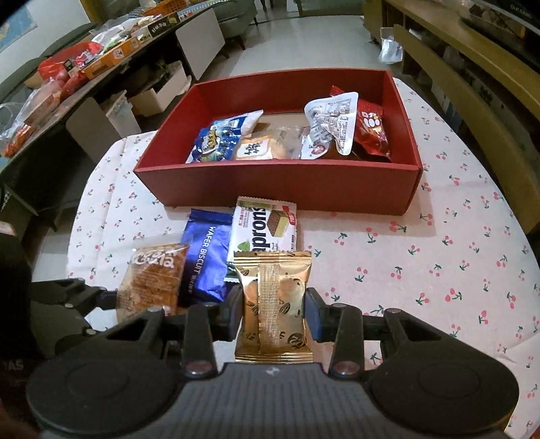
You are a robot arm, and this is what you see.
- How far away from the viewer does the point at <467, 335> sit? No need to be exact. Write numbers in words.
- one hundred fifty-seven millimetres
- Find the depth of the point at <231, 251>. No need to be exact. Write numbers in words.
- two hundred fifteen millimetres
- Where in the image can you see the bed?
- not in frame
